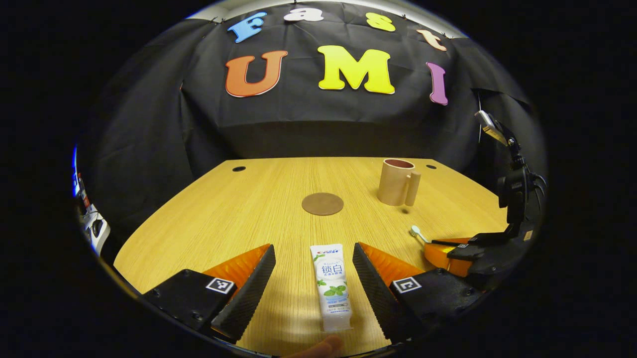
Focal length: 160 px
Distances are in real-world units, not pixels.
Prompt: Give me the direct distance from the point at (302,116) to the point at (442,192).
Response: I'd say 23.3 in.

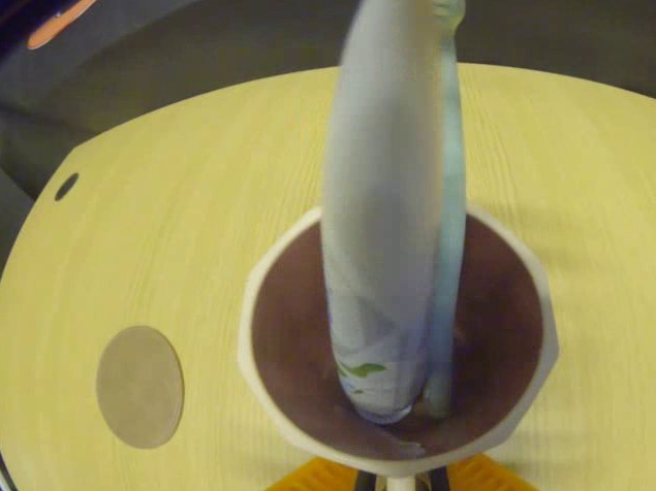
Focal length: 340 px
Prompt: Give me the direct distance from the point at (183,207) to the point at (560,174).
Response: I'd say 11.1 in.

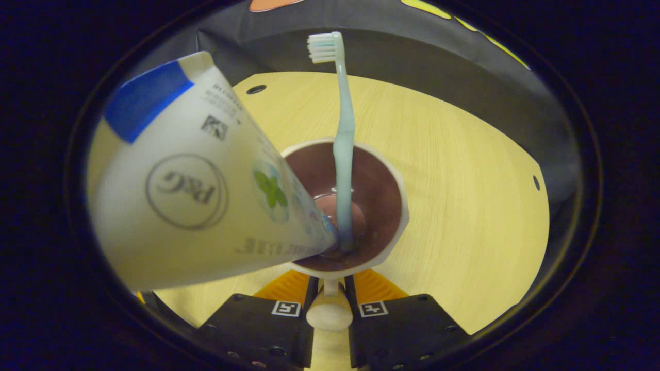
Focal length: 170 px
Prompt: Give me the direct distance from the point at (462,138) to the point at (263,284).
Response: I'd say 16.1 in.

